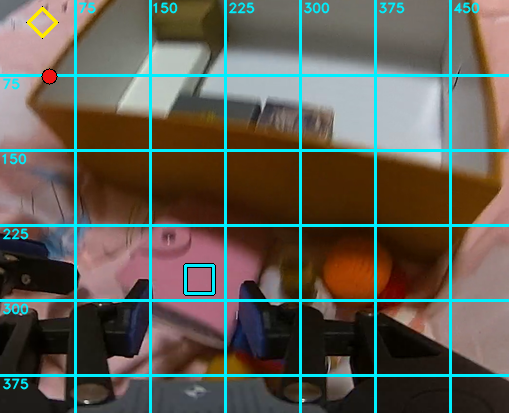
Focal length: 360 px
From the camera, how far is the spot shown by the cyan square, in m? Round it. 0.22
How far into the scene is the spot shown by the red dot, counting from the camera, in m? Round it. 0.23
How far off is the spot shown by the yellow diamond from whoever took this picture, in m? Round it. 0.42
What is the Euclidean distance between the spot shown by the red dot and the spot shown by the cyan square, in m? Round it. 0.19
